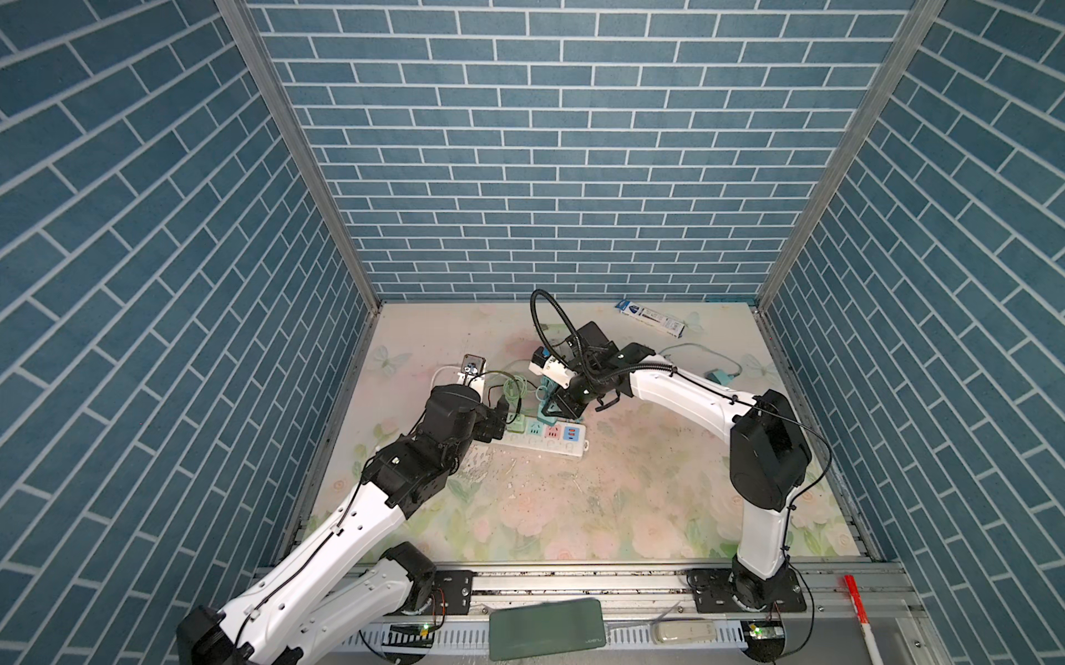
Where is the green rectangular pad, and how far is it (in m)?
(551, 628), 0.706 m
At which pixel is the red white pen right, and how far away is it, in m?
(850, 580), 0.760 m
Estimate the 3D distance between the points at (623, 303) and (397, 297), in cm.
69.6
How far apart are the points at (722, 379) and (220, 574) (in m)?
1.094
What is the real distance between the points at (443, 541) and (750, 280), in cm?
107.8
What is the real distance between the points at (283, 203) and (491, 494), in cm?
76.1
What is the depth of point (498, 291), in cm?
125.7
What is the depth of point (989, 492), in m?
0.624
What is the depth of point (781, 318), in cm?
120.6
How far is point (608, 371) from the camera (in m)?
0.664
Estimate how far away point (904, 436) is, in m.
0.774
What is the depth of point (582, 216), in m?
1.048
